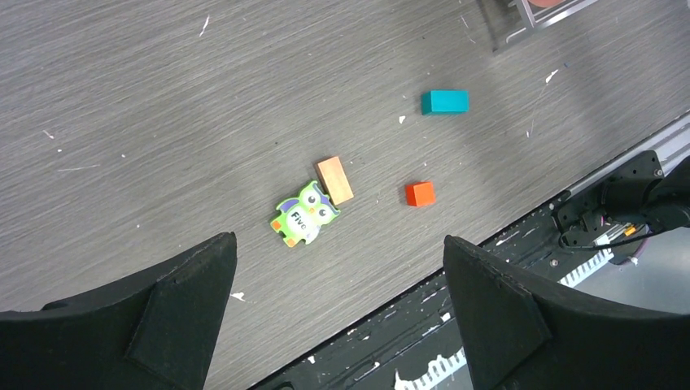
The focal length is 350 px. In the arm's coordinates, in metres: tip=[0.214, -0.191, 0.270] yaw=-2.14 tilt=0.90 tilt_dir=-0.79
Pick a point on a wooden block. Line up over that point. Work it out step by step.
Wooden block: at (334, 179)
Spot straight below the gripper: (285, 214)
Offset right in the picture ≈ 0.052 m
Offset up in the picture ≈ 0.037 m
Picture right, in the arm's axes = (cos(yaw), sin(yaw)) = (cos(-2.14), sin(-2.14)) = (-0.539, -0.842)
Picture up, in the arm's axes = (-sin(yaw), cos(yaw)) = (0.842, -0.539)
Move = offset right × picture right + offset up × picture up = 0.052 × (-0.539, -0.842) + 0.037 × (0.842, -0.539) = (0.003, -0.064) m
New position = tip + move = (0.214, -0.191) + (0.003, -0.064) = (0.217, -0.255) m
Distance to move = √(0.003² + (-0.064)²) = 0.064 m
Lined up to begin with (within 0.02 m)? 0.064 ≥ 0.02, so no
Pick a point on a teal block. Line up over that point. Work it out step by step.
Teal block: at (445, 101)
Spot straight below the gripper: (285, 214)
Offset right in the picture ≈ 0.187 m
Offset up in the picture ≈ 0.131 m
Picture right, in the arm's axes = (cos(yaw), sin(yaw)) = (cos(-2.14), sin(-2.14)) = (-0.539, -0.842)
Picture up, in the arm's axes = (-sin(yaw), cos(yaw)) = (0.842, -0.539)
Move = offset right × picture right + offset up × picture up = 0.187 × (-0.539, -0.842) + 0.131 × (0.842, -0.539) = (0.010, -0.228) m
New position = tip + move = (0.214, -0.191) + (0.010, -0.228) = (0.224, -0.419) m
Distance to move = √(0.010² + (-0.228)²) = 0.228 m
Lined up to begin with (within 0.02 m)? 0.228 ≥ 0.02, so no
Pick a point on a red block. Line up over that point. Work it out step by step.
Red block: at (420, 194)
Spot straight below the gripper: (285, 214)
Offset right in the picture ≈ 0.155 m
Offset up in the picture ≈ 0.021 m
Picture right, in the arm's axes = (cos(yaw), sin(yaw)) = (cos(-2.14), sin(-2.14)) = (-0.539, -0.842)
Picture up, in the arm's axes = (-sin(yaw), cos(yaw)) = (0.842, -0.539)
Move = offset right × picture right + offset up × picture up = 0.155 × (-0.539, -0.842) + 0.021 × (0.842, -0.539) = (-0.066, -0.142) m
New position = tip + move = (0.214, -0.191) + (-0.066, -0.142) = (0.148, -0.333) m
Distance to move = √((-0.066)² + (-0.142)²) = 0.157 m
Lined up to begin with (within 0.02 m)? 0.157 ≥ 0.02, so no
